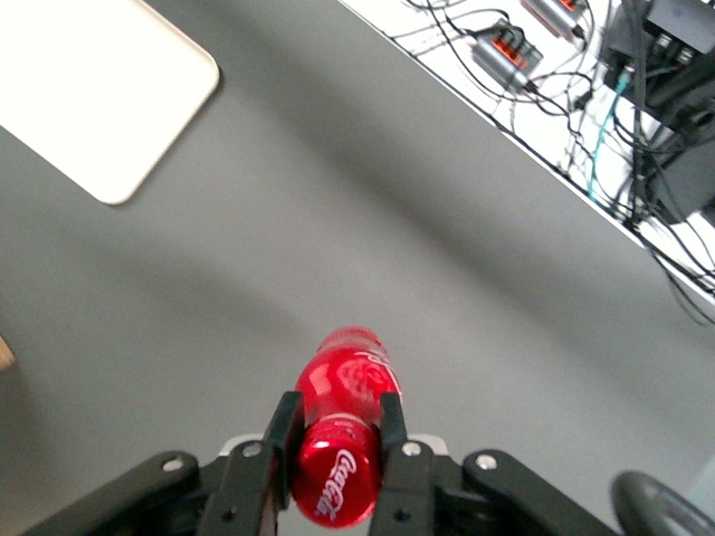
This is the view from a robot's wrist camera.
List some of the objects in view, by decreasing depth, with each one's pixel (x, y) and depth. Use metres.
black cable: [622, 132]; 0.663 m
teal cable: [623, 79]; 0.656 m
gray metal electronic device: [503, 50]; 0.647 m
black cable: [635, 17]; 0.629 m
light wooden part: [7, 359]; 0.613 m

